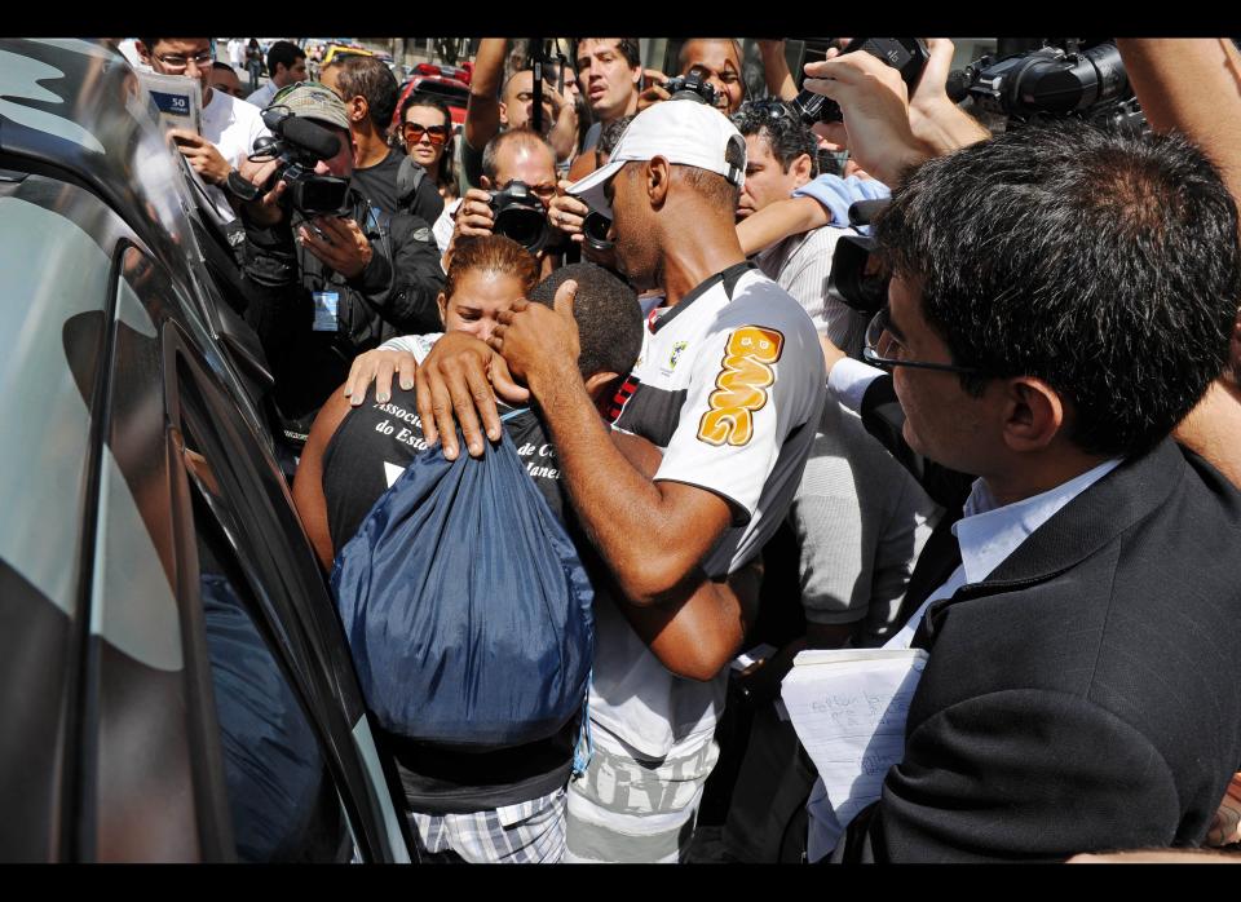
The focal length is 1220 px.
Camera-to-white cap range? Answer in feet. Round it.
6
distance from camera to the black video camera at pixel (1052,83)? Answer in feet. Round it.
5
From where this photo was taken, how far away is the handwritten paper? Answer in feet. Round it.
4
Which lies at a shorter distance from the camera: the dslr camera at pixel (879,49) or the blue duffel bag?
blue duffel bag
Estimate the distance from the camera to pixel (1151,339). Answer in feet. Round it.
4
